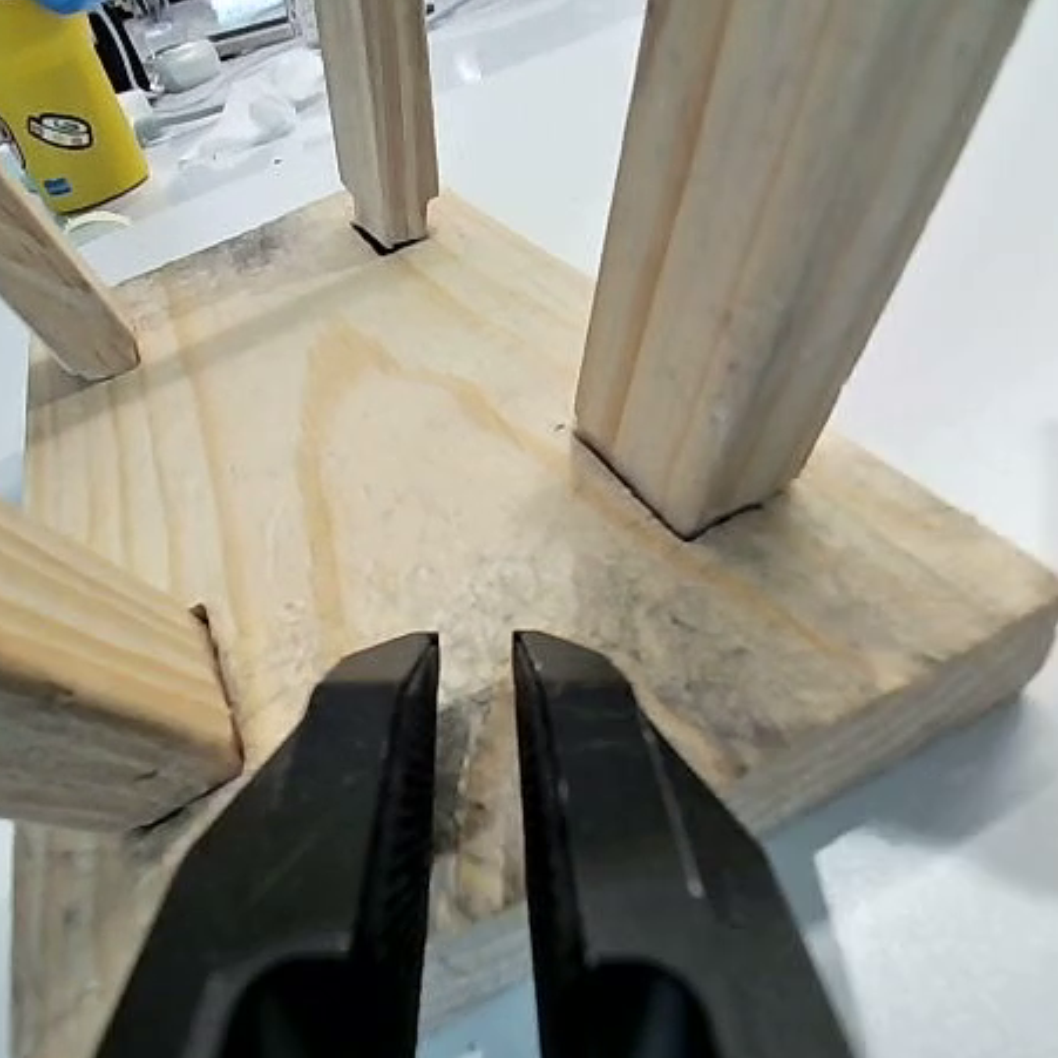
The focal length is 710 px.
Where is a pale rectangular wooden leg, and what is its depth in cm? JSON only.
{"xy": [798, 125], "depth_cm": 7.8}
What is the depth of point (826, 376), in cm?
10.3
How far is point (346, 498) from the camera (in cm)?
14.9
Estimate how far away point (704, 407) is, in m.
0.105
